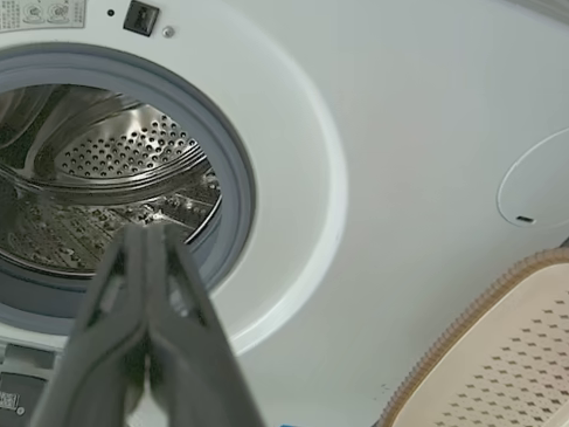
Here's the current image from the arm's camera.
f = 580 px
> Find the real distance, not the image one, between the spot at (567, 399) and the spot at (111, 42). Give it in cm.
51.9
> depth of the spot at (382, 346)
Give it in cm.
68.7
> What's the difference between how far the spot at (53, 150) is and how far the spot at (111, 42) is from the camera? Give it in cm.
45.5
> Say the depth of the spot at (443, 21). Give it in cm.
44.7
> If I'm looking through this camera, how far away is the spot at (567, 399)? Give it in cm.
60.1
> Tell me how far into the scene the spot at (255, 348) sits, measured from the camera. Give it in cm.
64.5
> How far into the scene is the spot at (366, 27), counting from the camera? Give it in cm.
43.6
